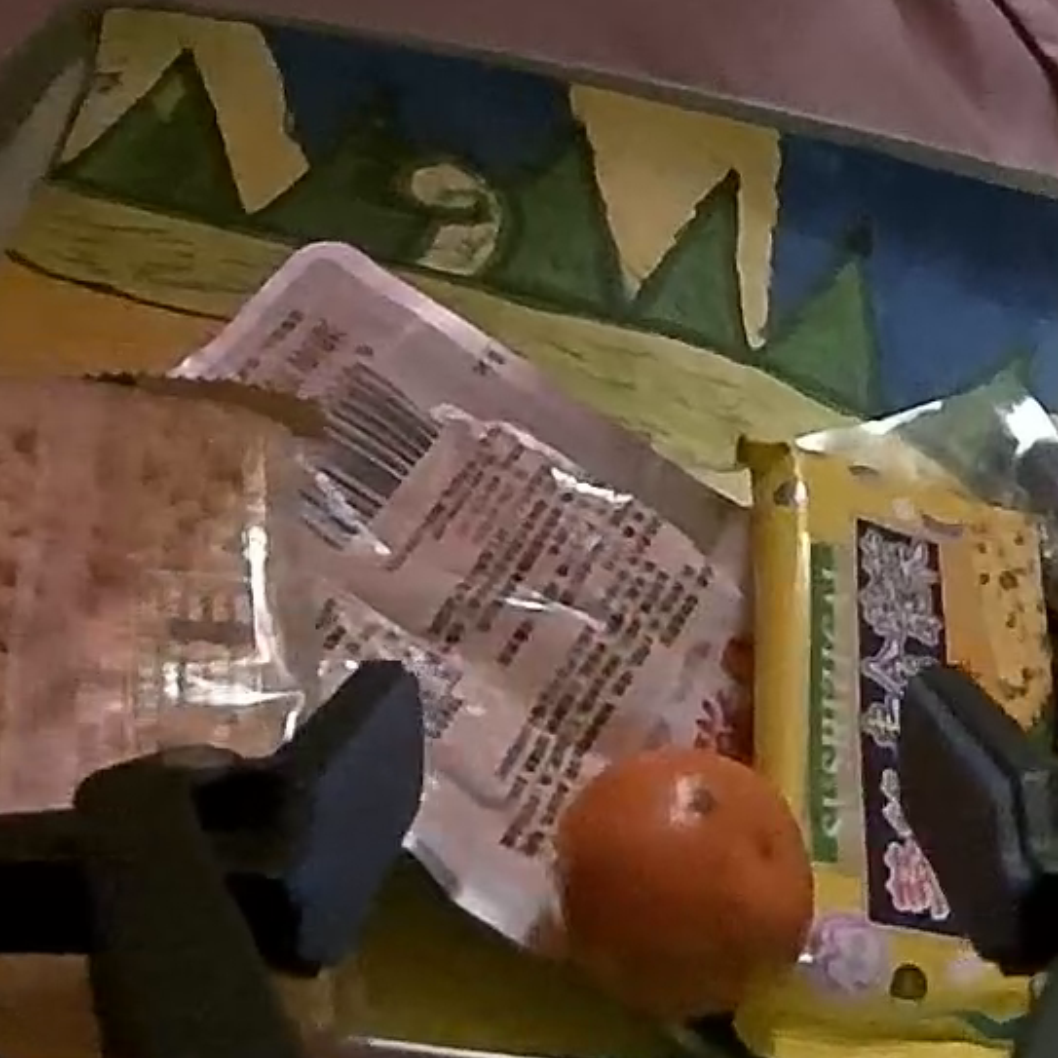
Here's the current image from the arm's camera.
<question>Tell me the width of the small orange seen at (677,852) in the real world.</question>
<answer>about 31 millimetres</answer>
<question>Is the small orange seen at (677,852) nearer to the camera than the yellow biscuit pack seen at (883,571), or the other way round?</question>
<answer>the small orange</answer>
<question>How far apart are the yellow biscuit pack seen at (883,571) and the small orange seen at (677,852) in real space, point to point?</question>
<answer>about 75 millimetres</answer>
